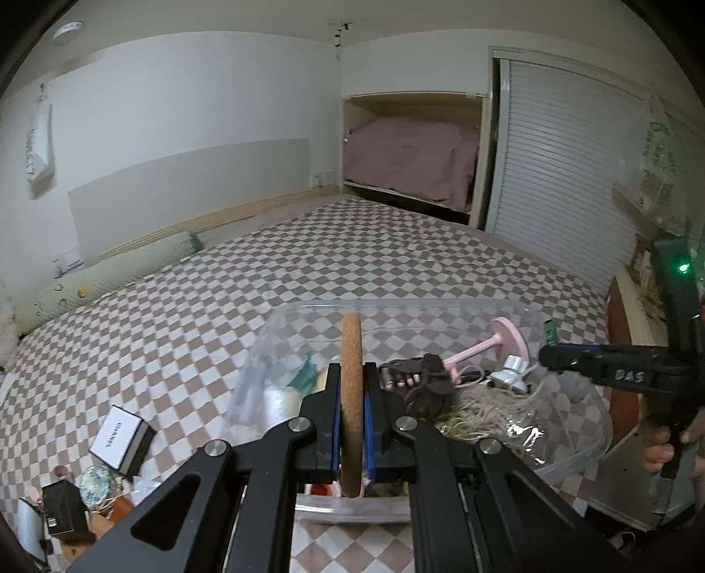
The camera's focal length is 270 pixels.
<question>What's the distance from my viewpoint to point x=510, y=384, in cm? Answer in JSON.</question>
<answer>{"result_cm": 24.9}</answer>
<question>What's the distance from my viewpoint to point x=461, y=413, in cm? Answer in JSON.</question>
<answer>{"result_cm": 25.2}</answer>
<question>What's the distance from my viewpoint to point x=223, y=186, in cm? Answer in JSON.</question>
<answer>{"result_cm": 102.6}</answer>
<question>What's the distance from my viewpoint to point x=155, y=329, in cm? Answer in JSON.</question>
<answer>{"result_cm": 58.0}</answer>
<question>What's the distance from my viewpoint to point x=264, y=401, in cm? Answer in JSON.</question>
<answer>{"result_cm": 25.4}</answer>
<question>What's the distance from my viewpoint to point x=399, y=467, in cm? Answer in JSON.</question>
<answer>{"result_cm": 6.5}</answer>
